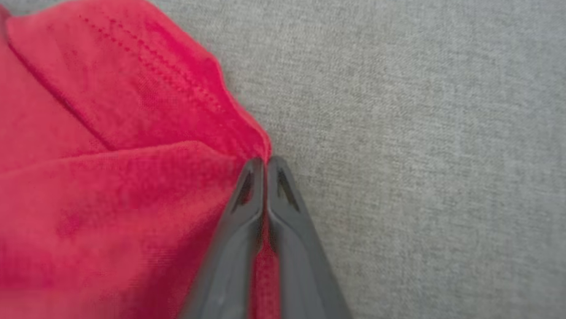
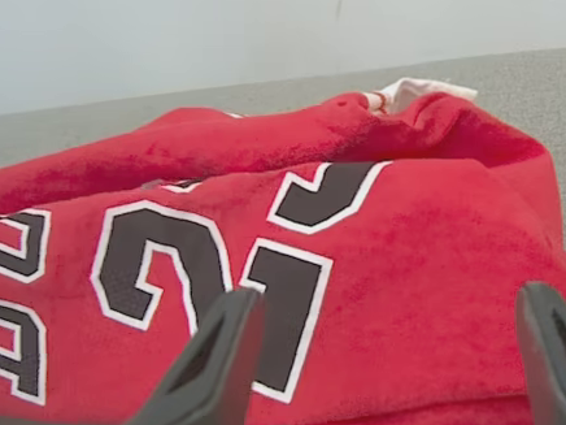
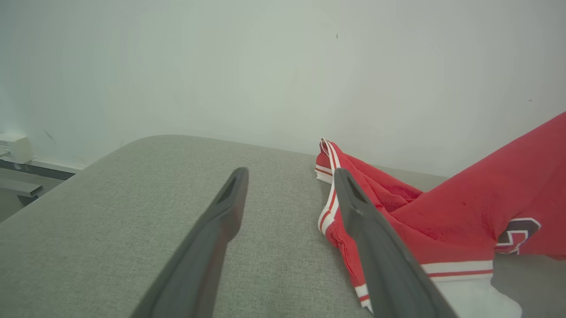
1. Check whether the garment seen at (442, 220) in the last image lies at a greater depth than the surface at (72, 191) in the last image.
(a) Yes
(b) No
b
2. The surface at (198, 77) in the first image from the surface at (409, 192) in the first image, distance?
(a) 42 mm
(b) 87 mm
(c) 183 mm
b
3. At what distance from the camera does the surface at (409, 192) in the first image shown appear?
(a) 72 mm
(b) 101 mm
b
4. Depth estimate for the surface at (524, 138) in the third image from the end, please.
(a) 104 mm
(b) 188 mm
a
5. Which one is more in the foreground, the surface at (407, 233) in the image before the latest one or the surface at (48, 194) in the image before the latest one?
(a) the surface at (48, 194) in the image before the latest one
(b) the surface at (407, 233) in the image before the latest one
b
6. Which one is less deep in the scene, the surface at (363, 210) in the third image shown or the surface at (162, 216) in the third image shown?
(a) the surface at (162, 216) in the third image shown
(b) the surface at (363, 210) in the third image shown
b
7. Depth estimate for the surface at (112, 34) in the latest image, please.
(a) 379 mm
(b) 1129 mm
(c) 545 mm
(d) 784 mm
c
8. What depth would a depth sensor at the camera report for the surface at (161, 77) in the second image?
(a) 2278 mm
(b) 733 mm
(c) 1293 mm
b
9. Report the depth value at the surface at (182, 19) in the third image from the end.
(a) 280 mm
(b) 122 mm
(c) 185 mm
b
